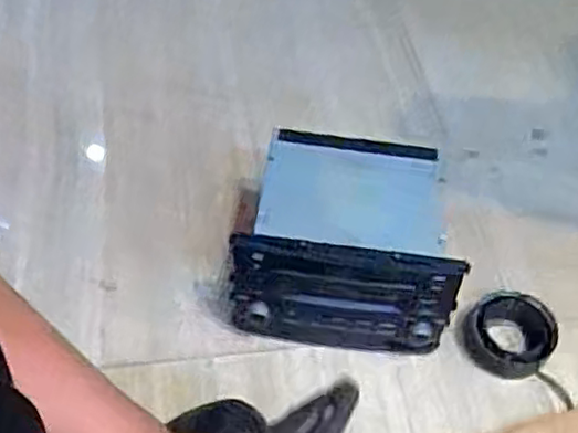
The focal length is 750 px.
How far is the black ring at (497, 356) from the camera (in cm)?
76.4
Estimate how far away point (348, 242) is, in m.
0.692
